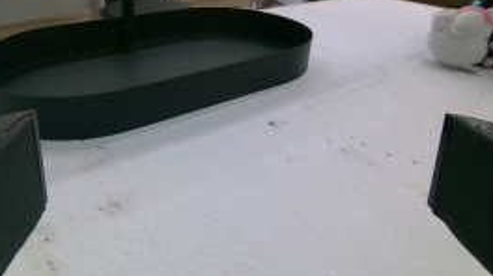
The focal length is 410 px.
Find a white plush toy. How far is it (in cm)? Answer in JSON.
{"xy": [462, 45], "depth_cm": 36.7}
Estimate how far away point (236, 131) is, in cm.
26.8
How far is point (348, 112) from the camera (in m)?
0.30
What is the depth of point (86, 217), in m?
0.19
